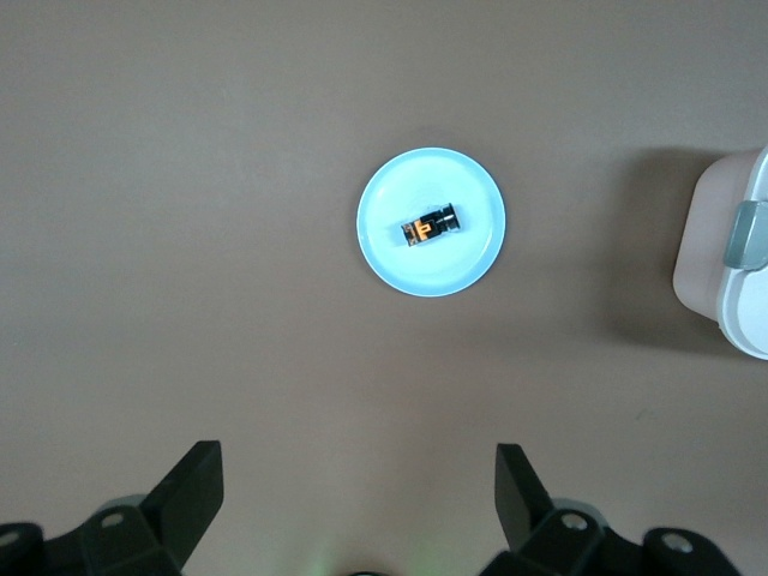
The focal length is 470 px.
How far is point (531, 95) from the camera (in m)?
0.570
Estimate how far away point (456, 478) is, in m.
0.668
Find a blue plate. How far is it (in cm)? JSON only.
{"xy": [427, 179], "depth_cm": 58.7}
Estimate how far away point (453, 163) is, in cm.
57.8
